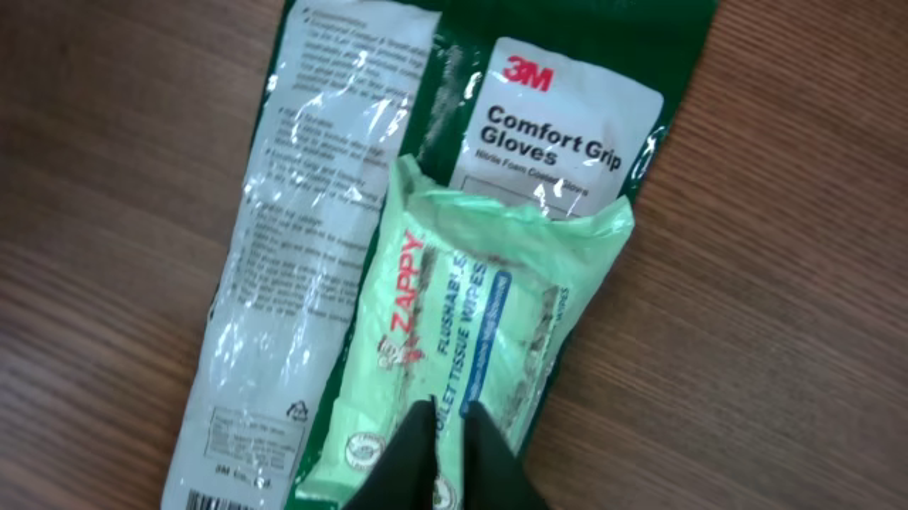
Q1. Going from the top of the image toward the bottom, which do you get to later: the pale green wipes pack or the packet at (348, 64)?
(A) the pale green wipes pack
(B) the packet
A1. (A) the pale green wipes pack

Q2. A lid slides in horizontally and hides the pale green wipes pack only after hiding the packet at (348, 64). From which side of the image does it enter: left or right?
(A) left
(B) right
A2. (A) left

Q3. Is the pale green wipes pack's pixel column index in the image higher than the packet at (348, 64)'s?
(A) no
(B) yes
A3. (B) yes

